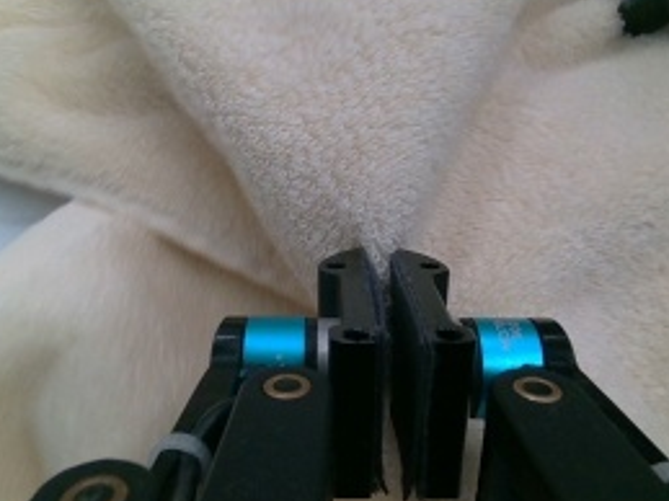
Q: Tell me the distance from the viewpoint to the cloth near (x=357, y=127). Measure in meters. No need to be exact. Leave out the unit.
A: 0.15
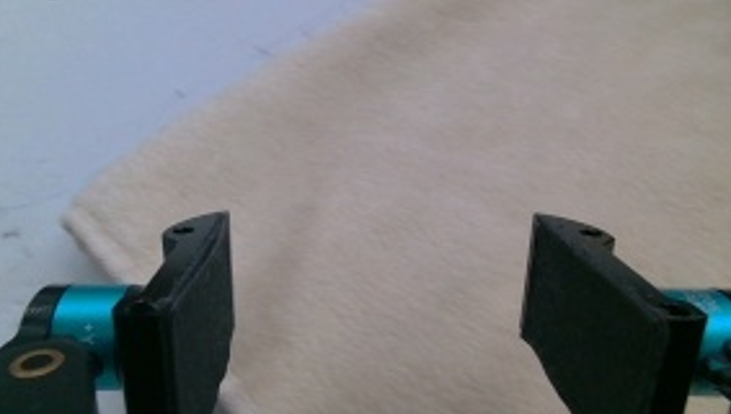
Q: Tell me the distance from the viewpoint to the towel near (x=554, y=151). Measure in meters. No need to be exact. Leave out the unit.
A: 0.22
